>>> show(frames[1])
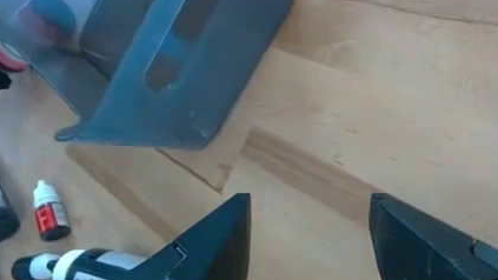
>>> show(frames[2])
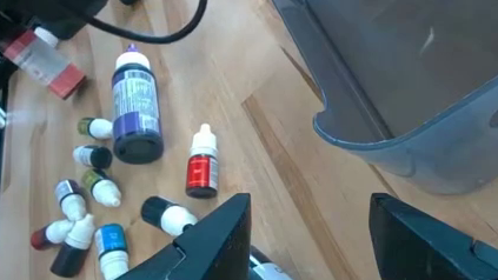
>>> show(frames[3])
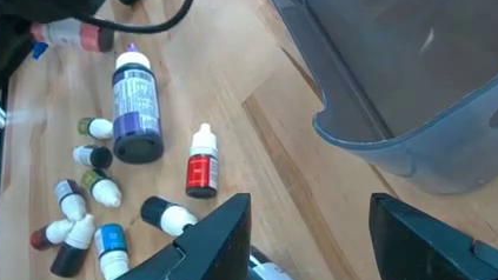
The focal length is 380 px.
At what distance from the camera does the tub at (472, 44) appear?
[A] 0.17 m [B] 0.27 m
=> [A]
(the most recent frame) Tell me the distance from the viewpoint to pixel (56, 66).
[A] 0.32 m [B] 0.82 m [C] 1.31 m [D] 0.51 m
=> [D]
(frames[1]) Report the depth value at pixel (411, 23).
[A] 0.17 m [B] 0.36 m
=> [A]
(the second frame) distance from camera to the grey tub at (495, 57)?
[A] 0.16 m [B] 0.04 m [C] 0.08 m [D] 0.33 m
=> [A]
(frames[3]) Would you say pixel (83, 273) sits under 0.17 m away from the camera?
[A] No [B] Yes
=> [A]
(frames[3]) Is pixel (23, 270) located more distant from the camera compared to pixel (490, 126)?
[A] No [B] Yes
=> [B]
